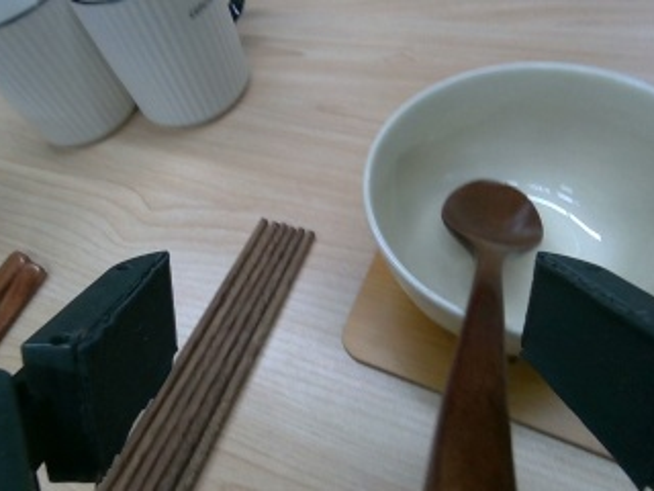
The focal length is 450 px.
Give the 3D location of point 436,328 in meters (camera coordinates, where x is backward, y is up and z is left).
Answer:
(-0.201, -0.037, -0.049)

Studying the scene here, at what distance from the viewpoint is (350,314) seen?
211mm

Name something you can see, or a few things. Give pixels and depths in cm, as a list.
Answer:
- dark wooden spoon (493, 254): 17.3 cm
- wooden coaster (389, 330): 20.4 cm
- cream bowl (595, 134): 18.8 cm

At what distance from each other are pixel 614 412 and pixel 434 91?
146 mm

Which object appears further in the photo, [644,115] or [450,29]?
[450,29]

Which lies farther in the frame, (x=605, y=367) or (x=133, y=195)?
(x=133, y=195)

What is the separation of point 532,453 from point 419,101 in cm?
14.6

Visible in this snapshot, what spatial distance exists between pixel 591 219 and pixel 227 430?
185 millimetres

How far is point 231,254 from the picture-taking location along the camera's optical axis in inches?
9.65

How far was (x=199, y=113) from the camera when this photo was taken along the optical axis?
0.974 ft

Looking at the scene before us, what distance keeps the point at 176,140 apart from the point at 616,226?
0.860 feet

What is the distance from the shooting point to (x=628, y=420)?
7.0 centimetres

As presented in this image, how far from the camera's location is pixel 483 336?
9.8 cm

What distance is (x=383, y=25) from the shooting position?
0.334 meters

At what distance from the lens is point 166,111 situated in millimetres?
292

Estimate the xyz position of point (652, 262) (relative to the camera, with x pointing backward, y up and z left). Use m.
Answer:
(-0.169, -0.006, -0.121)

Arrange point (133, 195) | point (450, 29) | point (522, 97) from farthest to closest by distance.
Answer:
point (450, 29) > point (133, 195) > point (522, 97)

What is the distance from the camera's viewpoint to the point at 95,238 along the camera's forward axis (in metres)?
0.270
